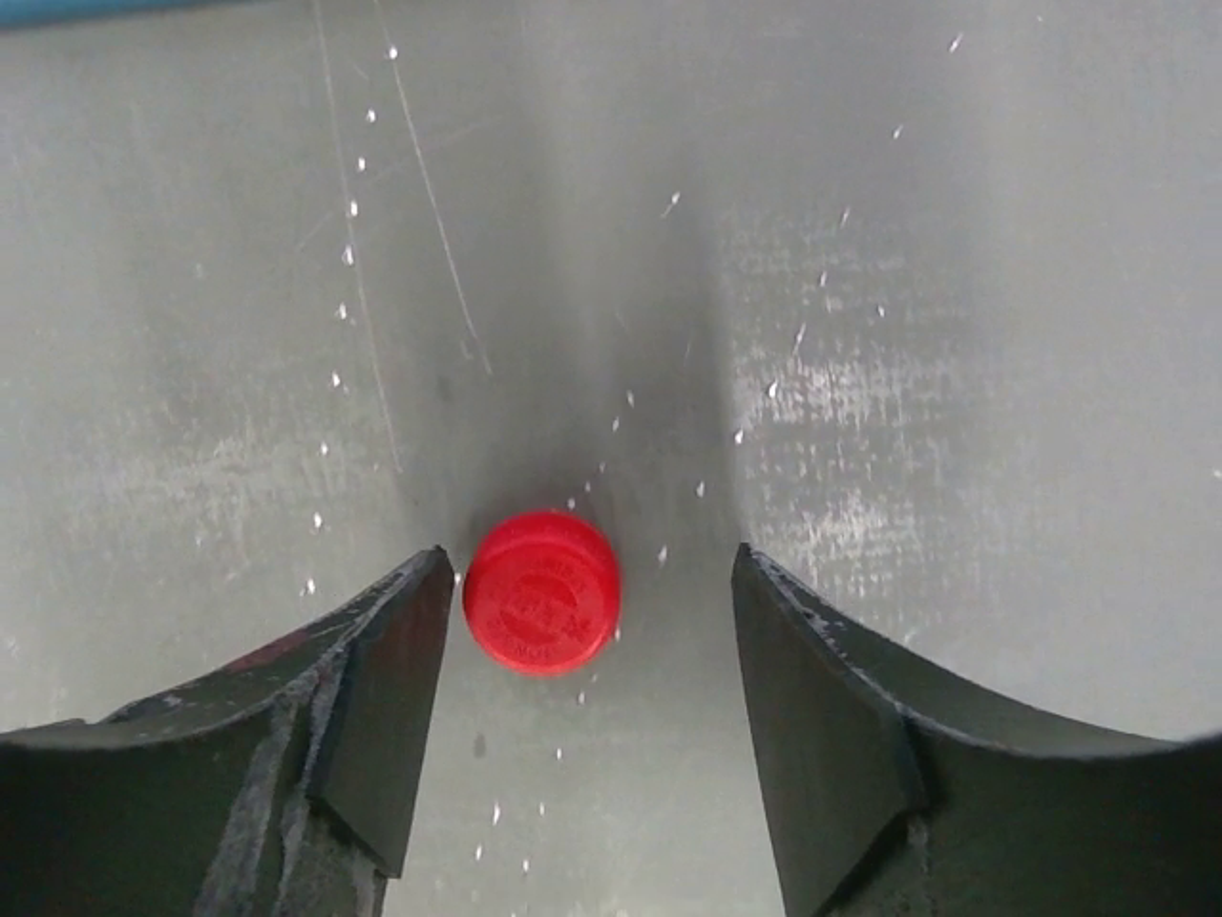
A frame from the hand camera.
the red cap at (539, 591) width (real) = 3.1 cm
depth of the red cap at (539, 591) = 14.5 cm
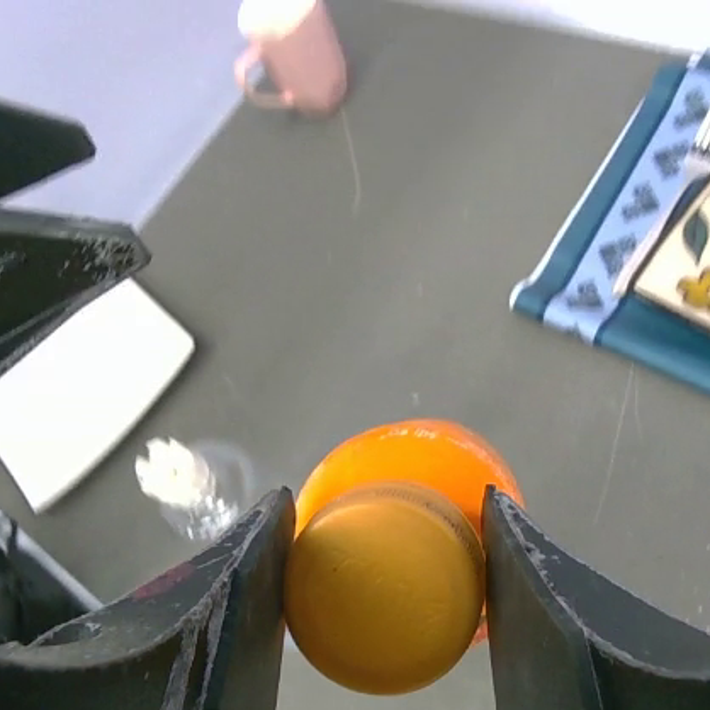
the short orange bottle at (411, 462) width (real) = 3.8 cm
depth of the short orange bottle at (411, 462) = 15.7 cm
